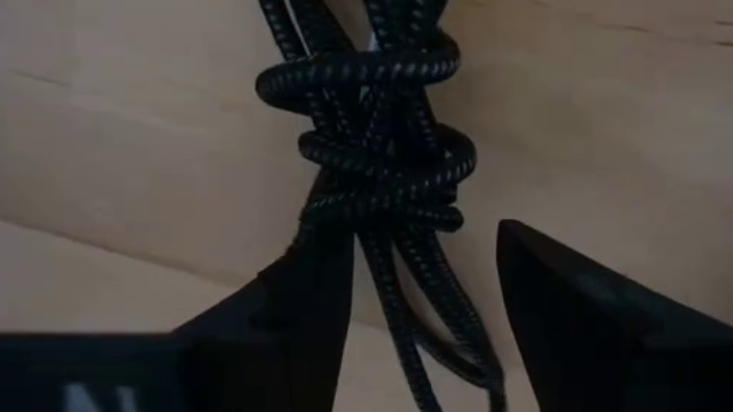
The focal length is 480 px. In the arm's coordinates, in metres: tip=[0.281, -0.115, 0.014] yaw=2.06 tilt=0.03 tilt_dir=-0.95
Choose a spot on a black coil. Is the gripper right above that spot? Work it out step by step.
Black coil: pixel (395, 161)
Going straight down, the gripper lands at: (430, 228)
Gap right in the picture ≈ -0.008 m
Gap up in the picture ≈ 0.018 m
Picture right, in the arm's axes = (cos(yaw), sin(yaw)) = (cos(2.06), sin(2.06)) = (-0.470, 0.883)
Picture up, in the arm's axes = (-sin(yaw), cos(yaw)) = (-0.883, -0.470)
Move = gap right × picture right + gap up × picture up = -0.008 × (-0.470, 0.883) + 0.018 × (-0.883, -0.470) = (-0.012, -0.016) m
Goal = tip + move = (0.281, -0.115) + (-0.012, -0.016) = (0.269, -0.131) m
Length of the move = √((-0.012)² + (-0.016)²) = 0.02000 m
Lined up (within 0.02 m)? 0.02000 ≥ 0.02, so no
